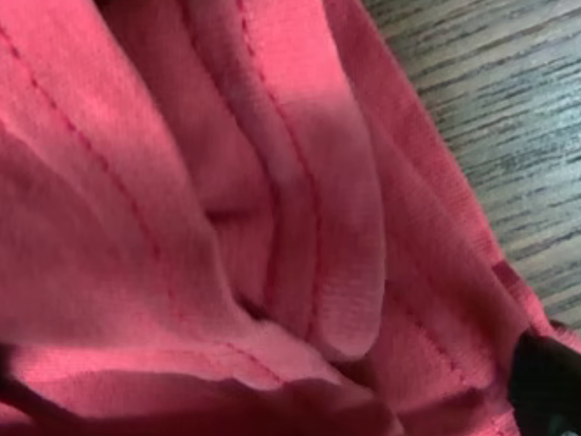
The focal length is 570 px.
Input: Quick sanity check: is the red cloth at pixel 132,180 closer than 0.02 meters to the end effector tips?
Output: no
